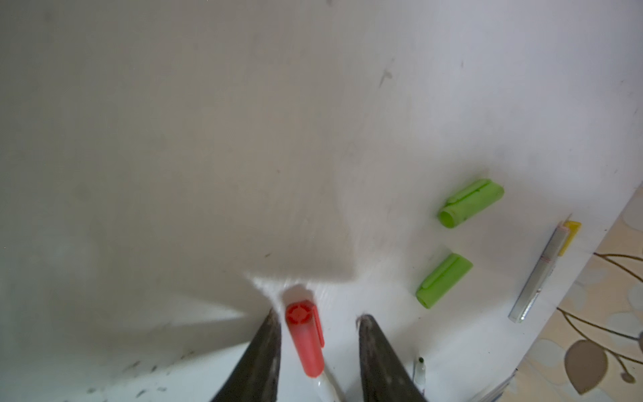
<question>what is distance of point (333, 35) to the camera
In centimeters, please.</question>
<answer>6.3 centimeters</answer>
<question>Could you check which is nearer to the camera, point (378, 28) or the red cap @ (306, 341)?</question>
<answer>point (378, 28)</answer>
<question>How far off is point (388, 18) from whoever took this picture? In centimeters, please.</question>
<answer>6.9 centimeters</answer>
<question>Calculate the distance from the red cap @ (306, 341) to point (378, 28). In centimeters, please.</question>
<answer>11.2 centimeters</answer>
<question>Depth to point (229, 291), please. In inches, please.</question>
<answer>3.1 inches</answer>
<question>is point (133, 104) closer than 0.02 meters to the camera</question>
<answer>nope</answer>
